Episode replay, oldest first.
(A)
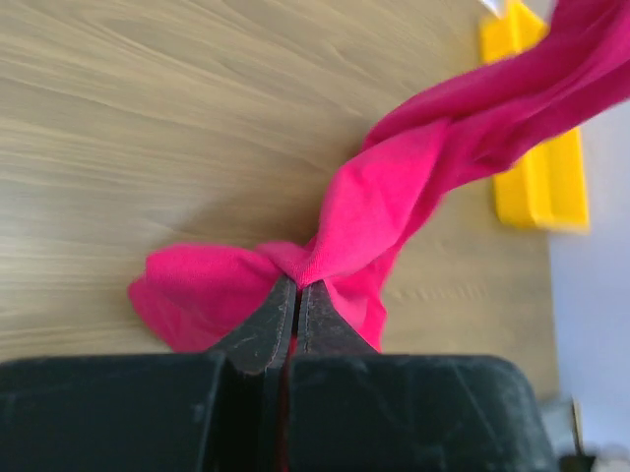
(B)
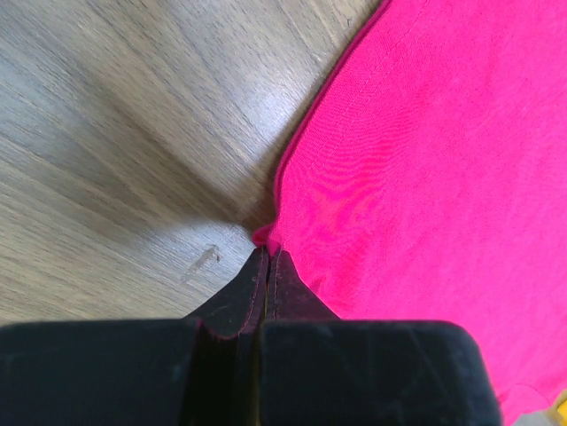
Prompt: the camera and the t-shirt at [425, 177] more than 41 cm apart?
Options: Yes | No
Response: No

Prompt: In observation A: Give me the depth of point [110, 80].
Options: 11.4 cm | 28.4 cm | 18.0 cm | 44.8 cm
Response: 28.4 cm

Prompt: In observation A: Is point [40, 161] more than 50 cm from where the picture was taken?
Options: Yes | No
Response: No

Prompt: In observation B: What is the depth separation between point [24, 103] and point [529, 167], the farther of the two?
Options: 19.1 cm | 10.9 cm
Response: 10.9 cm

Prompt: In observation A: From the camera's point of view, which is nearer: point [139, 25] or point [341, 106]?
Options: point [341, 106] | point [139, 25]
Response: point [139, 25]

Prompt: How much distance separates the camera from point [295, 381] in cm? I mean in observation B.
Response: 3.0 cm

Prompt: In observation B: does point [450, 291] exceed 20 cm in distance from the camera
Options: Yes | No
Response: Yes

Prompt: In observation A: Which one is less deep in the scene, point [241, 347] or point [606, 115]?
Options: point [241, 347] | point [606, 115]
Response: point [241, 347]

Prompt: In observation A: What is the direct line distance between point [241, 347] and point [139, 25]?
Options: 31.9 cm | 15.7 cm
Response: 31.9 cm

